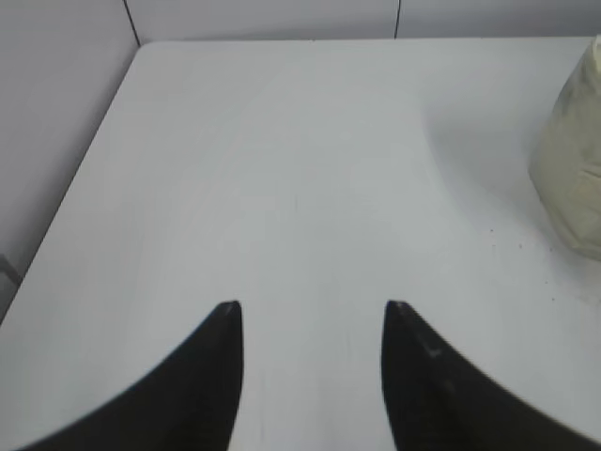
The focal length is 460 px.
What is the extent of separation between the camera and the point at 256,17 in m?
0.708

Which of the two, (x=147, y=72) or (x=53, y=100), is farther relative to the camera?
(x=147, y=72)

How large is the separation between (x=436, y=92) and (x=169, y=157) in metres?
0.344

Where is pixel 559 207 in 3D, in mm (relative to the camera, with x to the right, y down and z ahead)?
(243, -3, 438)

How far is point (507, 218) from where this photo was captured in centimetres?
45.7

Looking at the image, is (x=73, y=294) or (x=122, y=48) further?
(x=122, y=48)

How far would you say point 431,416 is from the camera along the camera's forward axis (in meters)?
0.080

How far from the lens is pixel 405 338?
96 millimetres

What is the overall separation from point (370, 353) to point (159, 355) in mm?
169

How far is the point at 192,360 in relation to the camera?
0.088 meters

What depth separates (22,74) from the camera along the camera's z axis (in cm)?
45.7

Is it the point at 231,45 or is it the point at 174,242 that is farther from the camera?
the point at 231,45

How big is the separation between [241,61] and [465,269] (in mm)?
433

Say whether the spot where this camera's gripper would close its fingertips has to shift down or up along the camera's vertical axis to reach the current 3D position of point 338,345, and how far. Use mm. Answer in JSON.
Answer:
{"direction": "down", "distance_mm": 74}

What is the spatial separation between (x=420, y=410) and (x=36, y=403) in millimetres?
362

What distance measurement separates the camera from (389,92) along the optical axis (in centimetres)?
60.3

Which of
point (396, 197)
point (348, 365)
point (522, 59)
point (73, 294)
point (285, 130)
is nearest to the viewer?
point (348, 365)

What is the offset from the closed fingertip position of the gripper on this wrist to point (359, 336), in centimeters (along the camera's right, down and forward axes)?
(4.5, 6.9, 25.9)

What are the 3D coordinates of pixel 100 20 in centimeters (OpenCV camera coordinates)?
(-26.3, -24.9, 61.3)

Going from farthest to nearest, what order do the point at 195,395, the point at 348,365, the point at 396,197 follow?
the point at 396,197, the point at 348,365, the point at 195,395

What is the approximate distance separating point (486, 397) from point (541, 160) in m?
0.444

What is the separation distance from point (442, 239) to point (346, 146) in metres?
0.161

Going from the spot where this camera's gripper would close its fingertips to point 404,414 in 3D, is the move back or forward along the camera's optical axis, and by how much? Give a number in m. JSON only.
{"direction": "back", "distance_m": 0.022}

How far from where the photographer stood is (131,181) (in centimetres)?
50.8

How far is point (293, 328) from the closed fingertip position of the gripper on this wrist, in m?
0.274

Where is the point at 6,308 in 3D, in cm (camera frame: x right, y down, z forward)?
(-27.5, 9.2, 43.6)

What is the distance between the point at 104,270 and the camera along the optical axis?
43.1 cm
